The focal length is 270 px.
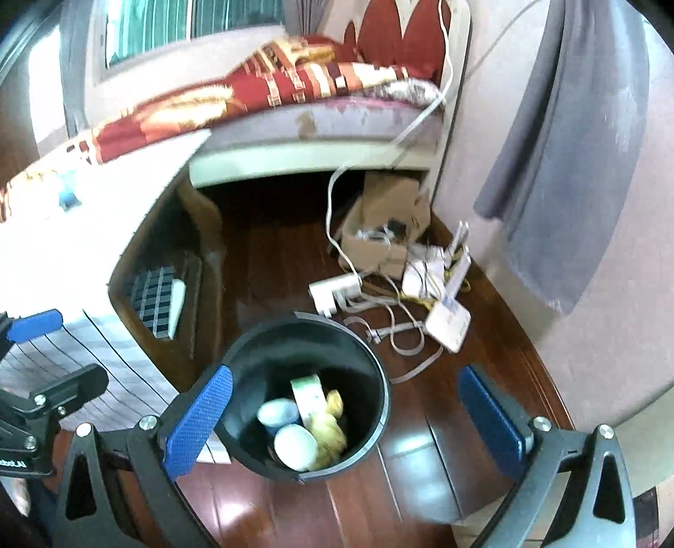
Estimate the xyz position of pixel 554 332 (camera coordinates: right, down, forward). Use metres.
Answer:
(0.527, 0.136, 0.482)

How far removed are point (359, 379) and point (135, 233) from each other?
371 millimetres

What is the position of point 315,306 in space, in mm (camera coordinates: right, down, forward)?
(-59, 87, 715)

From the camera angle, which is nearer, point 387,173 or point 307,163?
point 307,163

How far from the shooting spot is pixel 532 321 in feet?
1.830

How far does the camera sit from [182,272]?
67.4cm

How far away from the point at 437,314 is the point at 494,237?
0.287m

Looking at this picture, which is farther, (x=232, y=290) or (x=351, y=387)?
(x=232, y=290)

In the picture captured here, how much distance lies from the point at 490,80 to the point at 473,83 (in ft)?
0.258

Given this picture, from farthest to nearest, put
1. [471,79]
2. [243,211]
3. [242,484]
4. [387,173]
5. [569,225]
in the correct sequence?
[243,211] > [387,173] > [471,79] > [242,484] > [569,225]

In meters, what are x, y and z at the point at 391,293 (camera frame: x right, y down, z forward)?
(0.155, 0.056, 0.753)

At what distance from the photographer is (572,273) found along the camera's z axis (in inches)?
11.68

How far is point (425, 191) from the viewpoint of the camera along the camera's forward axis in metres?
0.868

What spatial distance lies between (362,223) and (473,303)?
0.470m

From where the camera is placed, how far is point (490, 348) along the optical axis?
0.622 meters

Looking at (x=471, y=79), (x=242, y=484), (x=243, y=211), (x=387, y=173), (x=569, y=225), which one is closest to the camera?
(x=569, y=225)

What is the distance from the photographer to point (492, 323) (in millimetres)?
674

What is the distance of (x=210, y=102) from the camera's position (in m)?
0.527

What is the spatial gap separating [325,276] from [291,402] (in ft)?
1.350

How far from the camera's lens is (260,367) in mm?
425

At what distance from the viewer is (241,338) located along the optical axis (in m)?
0.368

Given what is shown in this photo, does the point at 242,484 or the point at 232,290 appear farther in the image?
the point at 232,290

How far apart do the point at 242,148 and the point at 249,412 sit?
639mm
